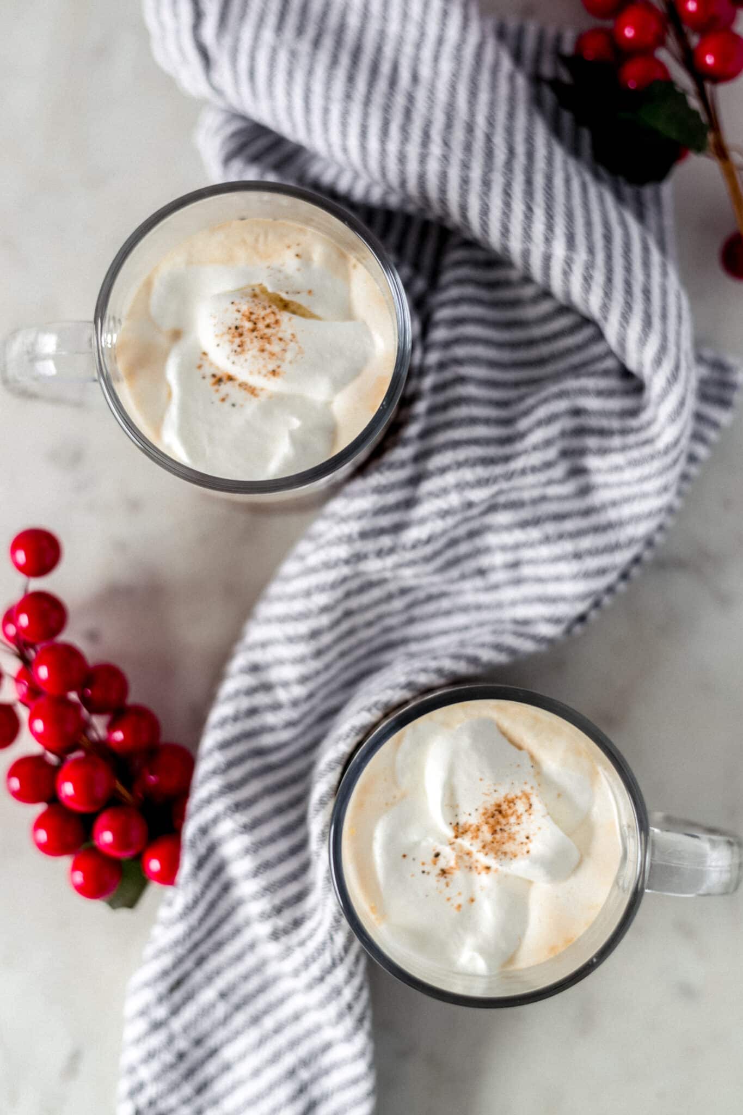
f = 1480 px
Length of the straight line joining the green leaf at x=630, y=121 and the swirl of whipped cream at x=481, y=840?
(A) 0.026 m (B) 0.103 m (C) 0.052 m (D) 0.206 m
D
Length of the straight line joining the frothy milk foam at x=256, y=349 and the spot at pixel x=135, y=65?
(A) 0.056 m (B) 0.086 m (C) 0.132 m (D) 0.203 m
C
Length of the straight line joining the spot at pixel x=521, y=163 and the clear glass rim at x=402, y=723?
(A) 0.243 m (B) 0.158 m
B
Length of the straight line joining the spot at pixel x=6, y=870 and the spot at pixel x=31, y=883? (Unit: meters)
0.009 m
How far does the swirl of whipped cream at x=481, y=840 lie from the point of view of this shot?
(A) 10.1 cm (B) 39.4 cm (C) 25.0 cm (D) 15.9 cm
B
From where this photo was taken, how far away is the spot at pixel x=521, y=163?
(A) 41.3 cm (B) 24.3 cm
A
